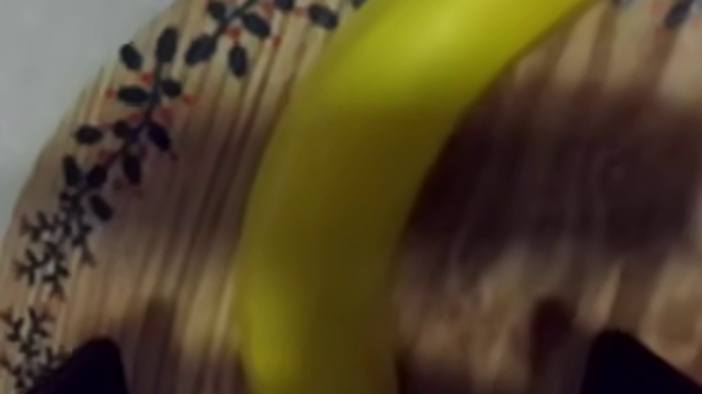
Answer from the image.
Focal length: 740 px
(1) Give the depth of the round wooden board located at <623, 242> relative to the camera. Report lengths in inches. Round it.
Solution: 7 in
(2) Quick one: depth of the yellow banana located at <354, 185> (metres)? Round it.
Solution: 0.15 m
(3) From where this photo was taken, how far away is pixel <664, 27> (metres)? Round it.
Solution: 0.17 m
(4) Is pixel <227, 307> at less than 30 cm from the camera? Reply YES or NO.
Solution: YES
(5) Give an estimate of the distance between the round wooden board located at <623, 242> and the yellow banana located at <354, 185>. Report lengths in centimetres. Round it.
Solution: 8 cm
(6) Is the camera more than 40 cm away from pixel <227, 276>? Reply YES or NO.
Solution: NO
